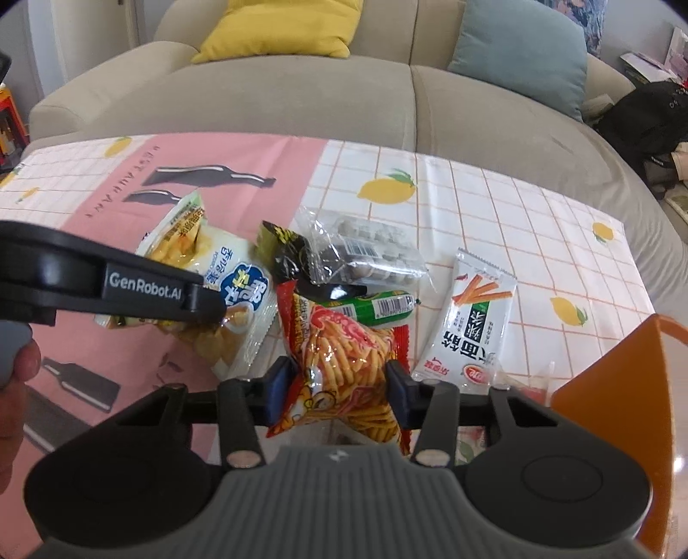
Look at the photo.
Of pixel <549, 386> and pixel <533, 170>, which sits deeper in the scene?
pixel <533, 170>

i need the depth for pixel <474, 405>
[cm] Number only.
8.5

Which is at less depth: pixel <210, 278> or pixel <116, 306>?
pixel <116, 306>

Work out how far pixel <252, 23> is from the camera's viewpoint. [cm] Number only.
63.6

